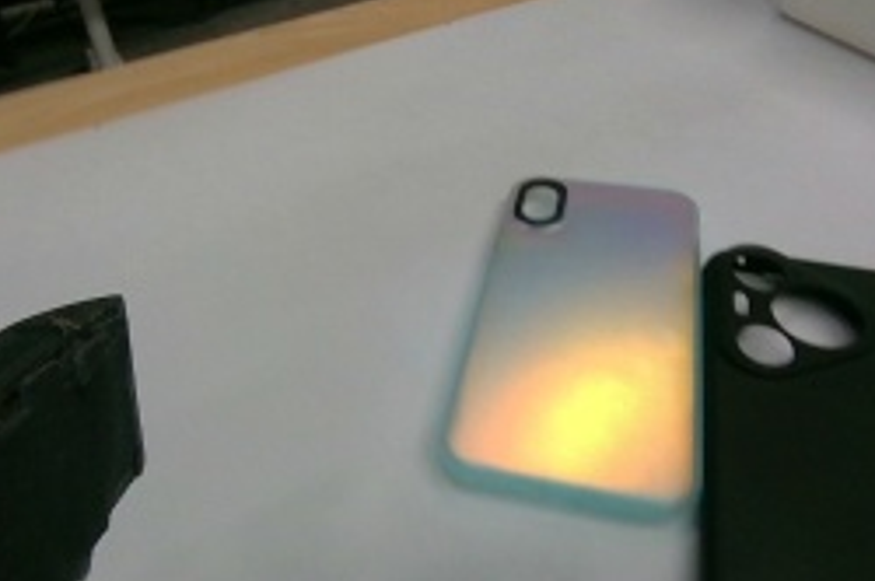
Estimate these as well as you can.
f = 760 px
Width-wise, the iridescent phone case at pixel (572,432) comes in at 0.073 m.
